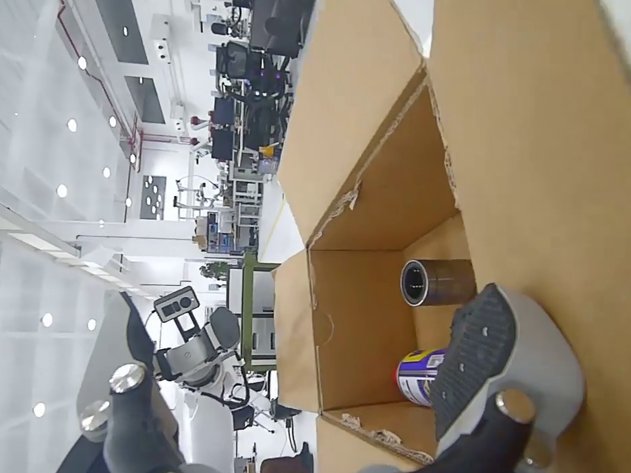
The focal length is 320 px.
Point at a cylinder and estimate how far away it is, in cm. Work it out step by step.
Location: (416, 372)
Endpoints: (410, 400), (423, 350)
Size in pixels = √((423 − 410)² + (400 − 350)²) = 52 px
Actual size ≈ 6.0 cm
Distance = focal length × actual size ÷ size in pixels = 320 × 6.0 ÷ 52 = 36.9 cm
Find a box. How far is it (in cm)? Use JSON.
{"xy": [389, 141], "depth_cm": 23.4}
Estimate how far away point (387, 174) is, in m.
0.277
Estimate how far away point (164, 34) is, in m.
5.091
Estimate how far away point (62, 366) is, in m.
4.966
